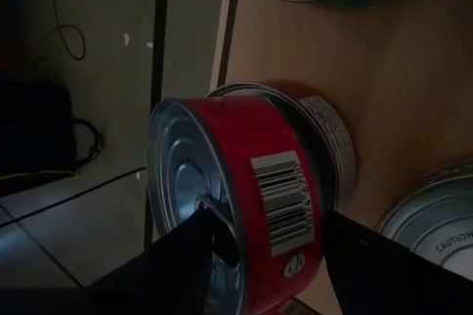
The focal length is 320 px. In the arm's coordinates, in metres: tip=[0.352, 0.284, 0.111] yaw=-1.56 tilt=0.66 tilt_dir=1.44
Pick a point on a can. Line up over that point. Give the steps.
Can: at (228, 163)
Where the gripper would land: (274, 226)
Gap right in the picture ~ -0.003 m
Gap up in the picture ~ 0.026 m
Picture right, in the arm's axes = (cos(yaw), sin(yaw)) = (cos(-1.56), sin(-1.56)) = (0.011, -1.000)
Picture up, in the arm's axes = (-sin(yaw), cos(yaw)) = (1.000, 0.011)
Move = gap right * picture right + gap up * picture up = -0.003 * (0.011, -1.000) + 0.026 * (1.000, 0.011) = (0.026, 0.003) m
Target = tip + move = (0.352, 0.284) + (0.026, 0.003) = (0.378, 0.287) m
Length of the move = sqrt(0.026**2 + 0.003**2) = 0.026 m
Already lined up (within 0.02 m)? 0.026 >= 0.02, so no
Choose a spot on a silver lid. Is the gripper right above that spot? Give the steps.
Silver lid: at (189, 178)
Where the gripper would land: (274, 226)
Gap right in the picture ~ -0.030 m
Gap up in the picture ~ 0.014 m
Picture right, in the arm's axes = (cos(yaw), sin(yaw)) = (cos(-1.56), sin(-1.56)) = (0.011, -1.000)
Picture up, in the arm's axes = (-sin(yaw), cos(yaw)) = (1.000, 0.011)
Move = gap right * picture right + gap up * picture up = -0.030 * (0.011, -1.000) + 0.014 * (1.000, 0.011) = (0.014, 0.030) m
Target = tip + move = (0.352, 0.284) + (0.014, 0.030) = (0.366, 0.314) m
Length of the move = sqrt(0.014**2 + 0.030**2) = 0.033 m
Lined up (within 0.02 m)? 0.033 >= 0.02, so no
